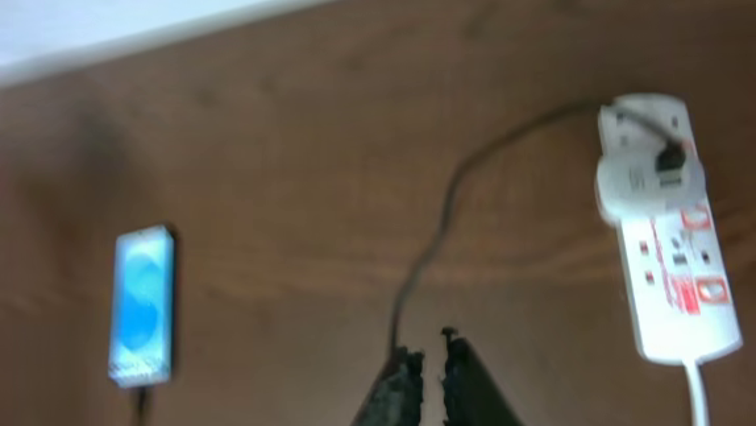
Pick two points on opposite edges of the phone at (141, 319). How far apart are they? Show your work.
True size ≈ 17.1 cm
Endpoints: (139, 386), (145, 229)
Size in pixels = sqrt((145 - 139)^2 + (386 - 229)^2) = 157 px
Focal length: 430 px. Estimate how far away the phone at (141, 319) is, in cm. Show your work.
Distance = focal length * true size / size in pixels = 430 * 17.1 / 157 = 46.8 cm
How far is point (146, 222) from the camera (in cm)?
49.4
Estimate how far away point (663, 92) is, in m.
0.37
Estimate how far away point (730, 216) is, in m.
0.33
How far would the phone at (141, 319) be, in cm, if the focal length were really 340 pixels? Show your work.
Distance = focal length * true size / size in pixels = 340 * 17.1 / 157 = 37.0 cm
